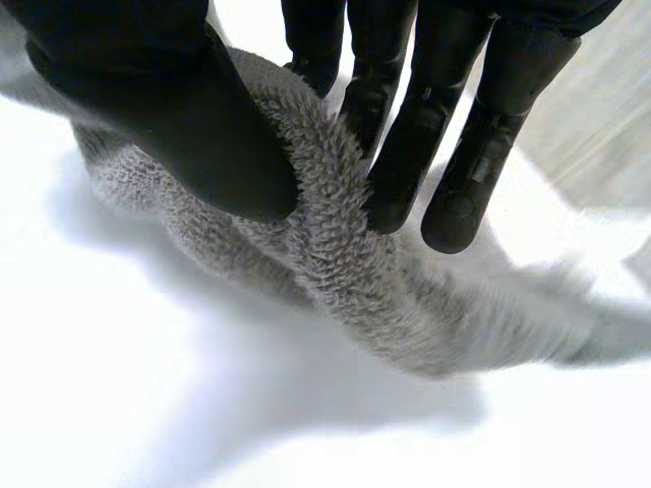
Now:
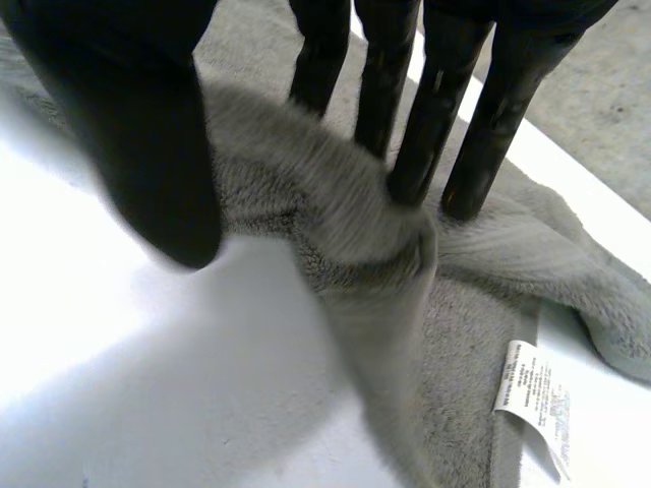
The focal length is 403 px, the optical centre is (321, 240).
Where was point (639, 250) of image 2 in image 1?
out of view
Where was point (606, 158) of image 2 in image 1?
out of view
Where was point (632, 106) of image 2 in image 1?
out of view
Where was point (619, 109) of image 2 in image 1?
out of view
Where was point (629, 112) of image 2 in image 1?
out of view
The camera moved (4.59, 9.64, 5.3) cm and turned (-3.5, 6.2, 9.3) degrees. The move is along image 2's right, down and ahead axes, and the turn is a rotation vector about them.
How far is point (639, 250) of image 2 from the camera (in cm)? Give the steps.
Match in image 1: out of view, so can't triangulate
Depth ≈ 45.1 cm
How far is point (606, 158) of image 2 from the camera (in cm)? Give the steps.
Match in image 1: out of view, so can't triangulate
Depth ≈ 53.7 cm
